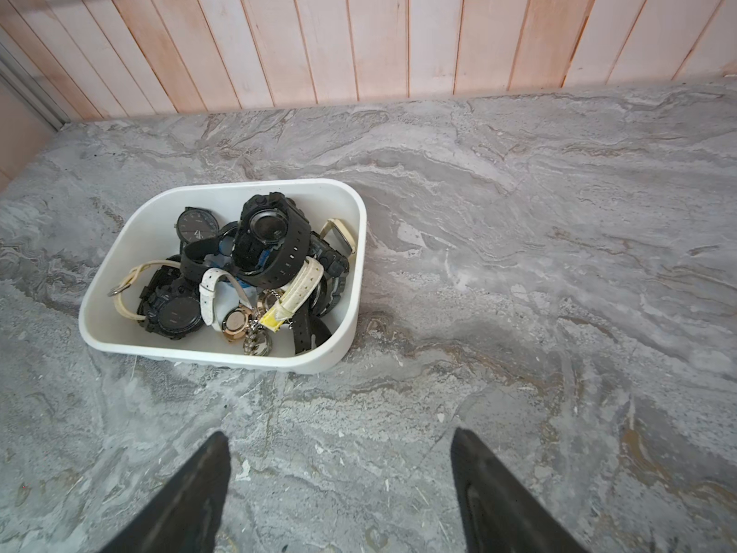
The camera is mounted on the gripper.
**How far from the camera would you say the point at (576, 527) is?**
Around 205 mm

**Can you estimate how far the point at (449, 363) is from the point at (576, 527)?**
Around 115 mm

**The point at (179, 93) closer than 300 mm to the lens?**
No

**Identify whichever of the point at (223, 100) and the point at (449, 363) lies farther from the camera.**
The point at (223, 100)

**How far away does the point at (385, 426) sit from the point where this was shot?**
Around 243 mm

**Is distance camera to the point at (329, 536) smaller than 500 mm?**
Yes

